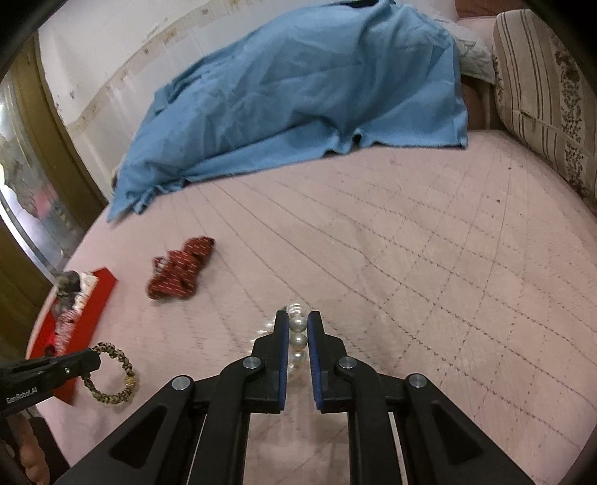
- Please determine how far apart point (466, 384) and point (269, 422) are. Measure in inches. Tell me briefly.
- Somewhere around 5.3 in.
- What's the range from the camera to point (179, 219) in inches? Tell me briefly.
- Estimated at 14.9 in.
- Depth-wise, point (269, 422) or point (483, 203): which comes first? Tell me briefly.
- Closer: point (269, 422)
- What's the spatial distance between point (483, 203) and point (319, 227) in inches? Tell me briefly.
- Just about 8.0 in.
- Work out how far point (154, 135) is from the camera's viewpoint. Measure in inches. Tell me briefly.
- Roughly 20.6 in from the viewpoint.
